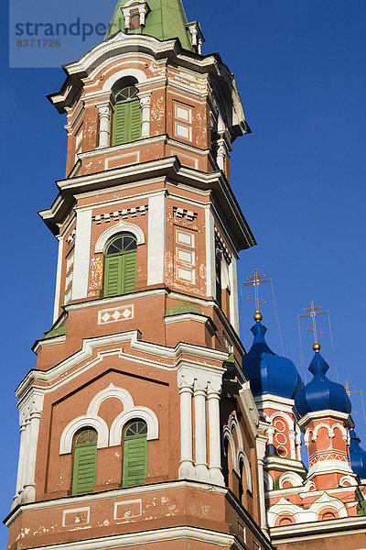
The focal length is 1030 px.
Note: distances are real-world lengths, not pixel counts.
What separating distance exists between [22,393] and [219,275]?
4.44 meters

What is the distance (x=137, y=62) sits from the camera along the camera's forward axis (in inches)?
834

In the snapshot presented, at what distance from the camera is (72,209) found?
2012 centimetres

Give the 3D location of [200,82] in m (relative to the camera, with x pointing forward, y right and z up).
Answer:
(21.38, 0.37, 3.99)

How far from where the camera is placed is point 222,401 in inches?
692

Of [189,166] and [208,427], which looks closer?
[208,427]

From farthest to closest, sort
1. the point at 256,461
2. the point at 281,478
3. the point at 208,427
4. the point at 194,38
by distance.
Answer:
1. the point at 281,478
2. the point at 194,38
3. the point at 256,461
4. the point at 208,427

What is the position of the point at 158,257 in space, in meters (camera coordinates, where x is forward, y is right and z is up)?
(18.36, -0.43, 0.32)

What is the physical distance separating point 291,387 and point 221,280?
1103 cm

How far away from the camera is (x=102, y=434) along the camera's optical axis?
16812 mm

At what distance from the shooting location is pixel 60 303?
19562 millimetres

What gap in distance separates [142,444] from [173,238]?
4.08 metres

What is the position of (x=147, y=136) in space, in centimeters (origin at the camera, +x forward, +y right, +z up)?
(2005, -68, 269)

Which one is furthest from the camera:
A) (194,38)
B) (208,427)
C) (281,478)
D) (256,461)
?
(281,478)

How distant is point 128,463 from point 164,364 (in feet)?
5.61

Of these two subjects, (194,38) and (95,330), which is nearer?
(95,330)

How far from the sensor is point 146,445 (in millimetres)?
16375

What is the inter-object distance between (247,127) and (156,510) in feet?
34.5

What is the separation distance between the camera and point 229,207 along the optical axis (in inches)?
798

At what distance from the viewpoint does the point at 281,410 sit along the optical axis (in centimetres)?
2981

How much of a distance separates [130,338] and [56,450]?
221 cm

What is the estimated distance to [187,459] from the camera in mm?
15758
